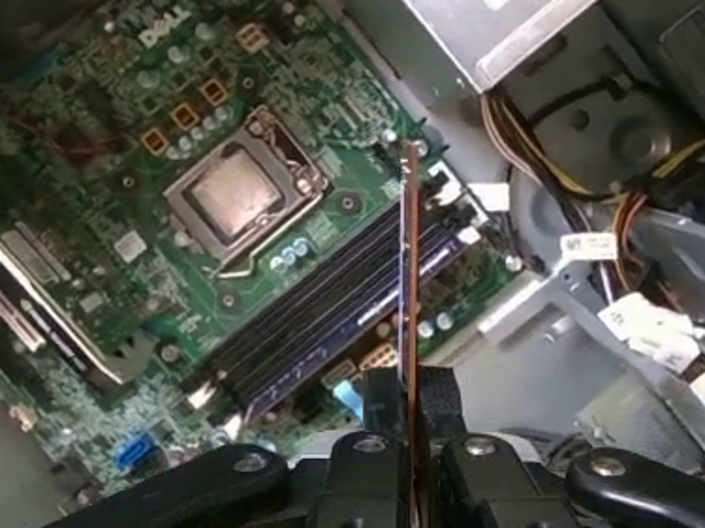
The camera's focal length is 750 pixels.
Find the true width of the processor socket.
Approximately 6.7 centimeters

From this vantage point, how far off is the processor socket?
Approximately 35.5 centimeters

